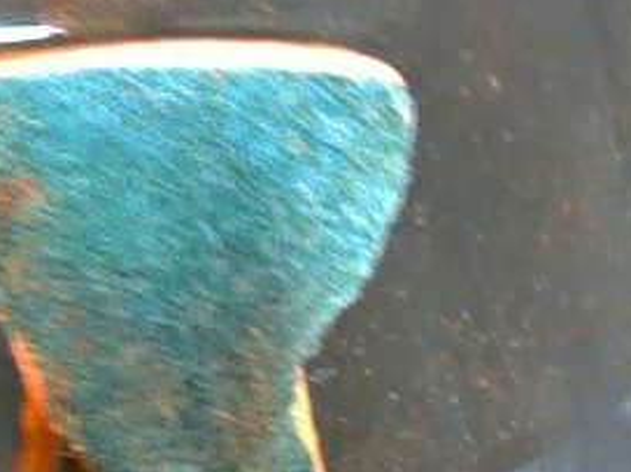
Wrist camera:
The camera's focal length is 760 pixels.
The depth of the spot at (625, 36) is 5.6 in.
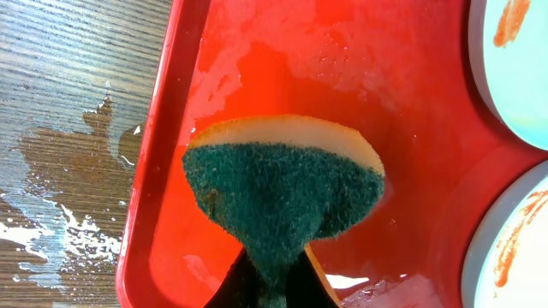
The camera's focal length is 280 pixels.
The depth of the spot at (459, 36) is 6.4 in.
